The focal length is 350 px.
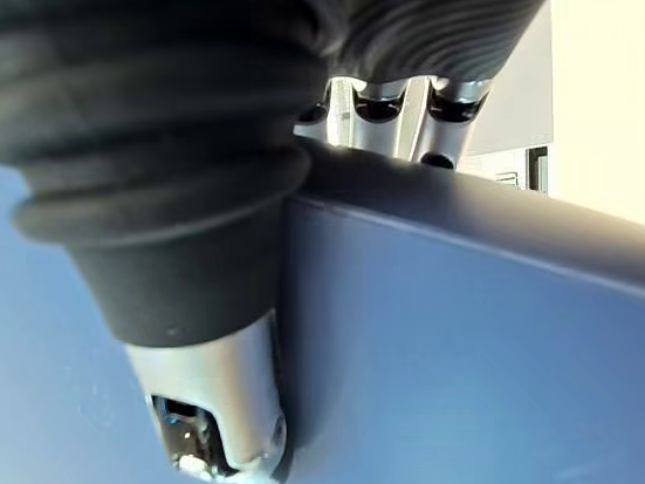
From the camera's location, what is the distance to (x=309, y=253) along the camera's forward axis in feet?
0.262

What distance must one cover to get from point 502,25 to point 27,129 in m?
0.095

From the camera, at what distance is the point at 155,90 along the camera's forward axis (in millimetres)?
48

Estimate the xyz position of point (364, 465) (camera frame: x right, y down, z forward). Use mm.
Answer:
(12, 62, 94)

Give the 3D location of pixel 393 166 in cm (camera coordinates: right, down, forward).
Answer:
(2.0, -2.0, 9.8)

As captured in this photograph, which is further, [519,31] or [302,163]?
[519,31]

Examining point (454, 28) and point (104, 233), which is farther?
point (454, 28)

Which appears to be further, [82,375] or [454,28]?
[82,375]

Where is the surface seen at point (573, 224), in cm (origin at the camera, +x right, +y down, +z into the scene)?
(5.7, -0.4, 8.2)

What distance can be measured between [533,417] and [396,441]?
0.033 metres

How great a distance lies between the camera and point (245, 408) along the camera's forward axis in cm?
7.8

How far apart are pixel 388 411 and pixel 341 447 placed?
0.019m

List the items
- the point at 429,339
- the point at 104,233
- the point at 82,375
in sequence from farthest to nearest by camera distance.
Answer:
the point at 82,375 > the point at 429,339 > the point at 104,233

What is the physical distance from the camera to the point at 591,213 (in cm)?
9.0

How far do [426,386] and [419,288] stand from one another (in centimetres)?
2.5

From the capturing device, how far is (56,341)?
4.49 inches

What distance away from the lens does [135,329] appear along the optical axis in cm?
6.6

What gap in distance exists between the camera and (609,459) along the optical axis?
0.076 meters

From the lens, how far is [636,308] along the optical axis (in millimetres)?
66

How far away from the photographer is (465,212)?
81mm

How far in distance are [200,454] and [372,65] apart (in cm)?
10.0

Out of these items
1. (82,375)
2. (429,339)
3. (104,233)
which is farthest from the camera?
(82,375)
